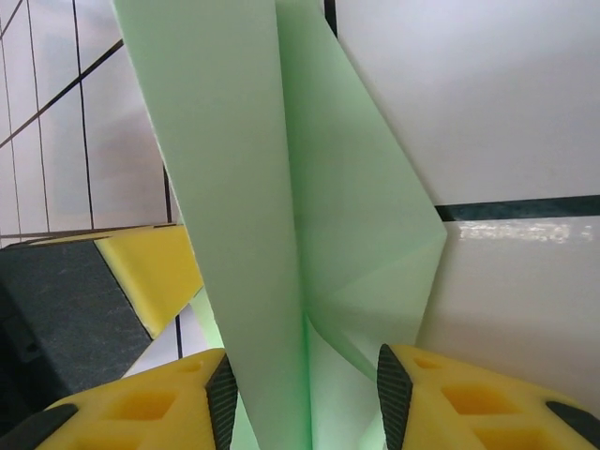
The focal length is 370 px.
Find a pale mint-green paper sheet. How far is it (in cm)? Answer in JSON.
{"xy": [363, 232], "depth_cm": 10.2}
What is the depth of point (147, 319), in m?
0.113
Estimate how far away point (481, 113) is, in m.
0.082
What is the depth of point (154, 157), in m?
0.180
